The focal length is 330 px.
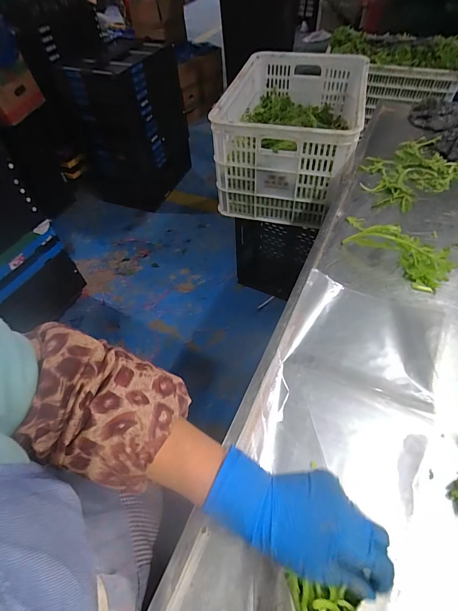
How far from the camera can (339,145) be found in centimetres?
84.5

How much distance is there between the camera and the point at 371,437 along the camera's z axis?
1.476 ft

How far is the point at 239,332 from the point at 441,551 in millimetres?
1203

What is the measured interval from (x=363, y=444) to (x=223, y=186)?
0.863 m

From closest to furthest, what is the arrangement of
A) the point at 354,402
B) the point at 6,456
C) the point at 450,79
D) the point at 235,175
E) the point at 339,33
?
the point at 6,456
the point at 354,402
the point at 235,175
the point at 450,79
the point at 339,33

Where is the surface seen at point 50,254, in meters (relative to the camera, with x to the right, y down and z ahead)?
(-0.741, -0.212, 1.360)

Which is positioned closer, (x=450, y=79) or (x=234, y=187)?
(x=234, y=187)

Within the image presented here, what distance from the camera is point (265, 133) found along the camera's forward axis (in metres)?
0.879

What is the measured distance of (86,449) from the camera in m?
0.266

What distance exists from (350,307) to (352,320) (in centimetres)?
2.9

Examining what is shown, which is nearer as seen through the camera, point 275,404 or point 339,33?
point 275,404

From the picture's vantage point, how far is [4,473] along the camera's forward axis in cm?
21.4

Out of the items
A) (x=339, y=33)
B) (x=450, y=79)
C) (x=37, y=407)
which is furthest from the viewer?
(x=339, y=33)

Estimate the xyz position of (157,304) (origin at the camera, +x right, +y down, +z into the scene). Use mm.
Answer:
(-365, -7, 1680)

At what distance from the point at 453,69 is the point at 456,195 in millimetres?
1061

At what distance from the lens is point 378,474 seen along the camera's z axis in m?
0.427

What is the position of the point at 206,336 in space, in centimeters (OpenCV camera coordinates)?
(-10.8, 14.8, 156.6)

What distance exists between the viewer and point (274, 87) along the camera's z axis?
4.121 ft

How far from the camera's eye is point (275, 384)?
495mm

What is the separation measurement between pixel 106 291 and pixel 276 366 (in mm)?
1442

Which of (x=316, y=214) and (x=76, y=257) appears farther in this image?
(x=76, y=257)

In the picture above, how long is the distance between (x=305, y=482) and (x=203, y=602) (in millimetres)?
214

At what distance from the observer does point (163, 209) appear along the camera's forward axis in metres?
2.135
